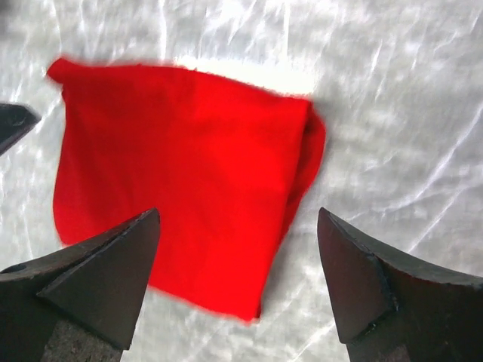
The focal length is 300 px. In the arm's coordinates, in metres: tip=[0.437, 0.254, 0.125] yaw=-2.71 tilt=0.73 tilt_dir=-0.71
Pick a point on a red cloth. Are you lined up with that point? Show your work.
Red cloth: at (216, 151)
Where the gripper would land, going straight down: (280, 181)
Error right in the image ≈ -0.055 m
Error up in the image ≈ 0.020 m
Image right, in the arm's axes = (cos(yaw), sin(yaw)) = (cos(-2.71), sin(-2.71)) = (-0.908, -0.418)
Image up, in the arm's axes = (-sin(yaw), cos(yaw)) = (0.418, -0.908)
Move = error right × image right + error up × image up = -0.055 × (-0.908, -0.418) + 0.020 × (0.418, -0.908) = (0.058, 0.005) m
Target = tip + move = (0.437, 0.254) + (0.058, 0.005) = (0.495, 0.259) m
Distance to move = √(0.058² + 0.005²) = 0.058 m
Lined up (within 0.02 m)? 0.058 ≥ 0.02, so no
